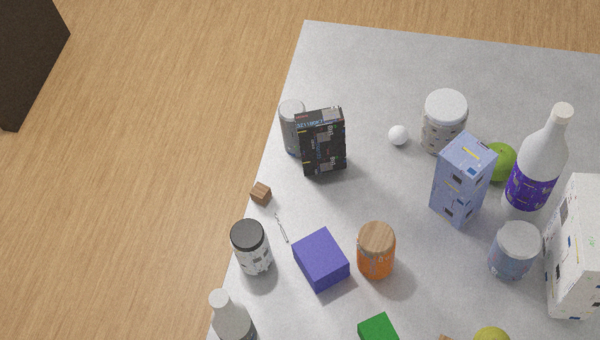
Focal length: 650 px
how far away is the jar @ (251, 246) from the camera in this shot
about 1.10 metres
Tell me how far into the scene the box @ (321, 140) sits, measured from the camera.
about 1.20 metres
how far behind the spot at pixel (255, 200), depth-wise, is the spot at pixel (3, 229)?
about 0.85 metres
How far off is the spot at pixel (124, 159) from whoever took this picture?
about 2.23 metres
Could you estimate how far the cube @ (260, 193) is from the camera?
about 1.26 metres
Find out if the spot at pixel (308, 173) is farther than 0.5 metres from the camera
yes
